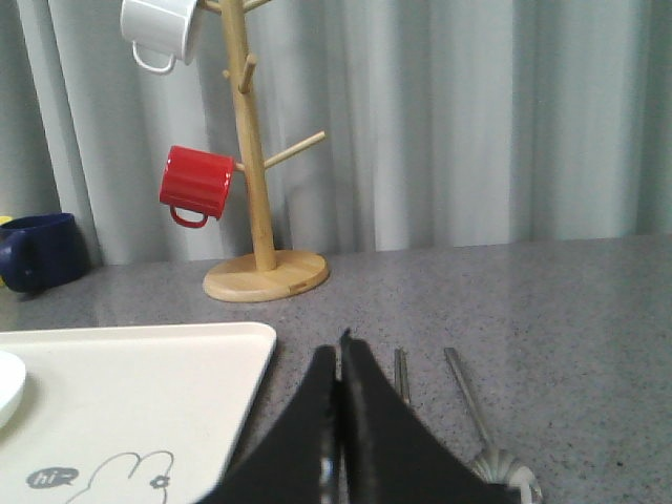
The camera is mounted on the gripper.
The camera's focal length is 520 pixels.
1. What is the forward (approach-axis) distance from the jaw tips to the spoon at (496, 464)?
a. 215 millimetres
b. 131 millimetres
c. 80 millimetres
b. 131 millimetres
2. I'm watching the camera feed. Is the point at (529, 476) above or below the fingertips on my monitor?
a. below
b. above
a. below
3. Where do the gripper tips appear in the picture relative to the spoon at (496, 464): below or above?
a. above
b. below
a. above
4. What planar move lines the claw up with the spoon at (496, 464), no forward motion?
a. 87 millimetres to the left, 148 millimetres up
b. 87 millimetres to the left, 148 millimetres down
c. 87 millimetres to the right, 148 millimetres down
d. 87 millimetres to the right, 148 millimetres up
c. 87 millimetres to the right, 148 millimetres down
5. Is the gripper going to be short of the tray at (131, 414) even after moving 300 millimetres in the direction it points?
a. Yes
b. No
b. No
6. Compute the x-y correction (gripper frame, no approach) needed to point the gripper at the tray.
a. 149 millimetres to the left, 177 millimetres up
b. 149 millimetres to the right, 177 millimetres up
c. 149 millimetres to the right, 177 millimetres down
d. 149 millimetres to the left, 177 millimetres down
d. 149 millimetres to the left, 177 millimetres down
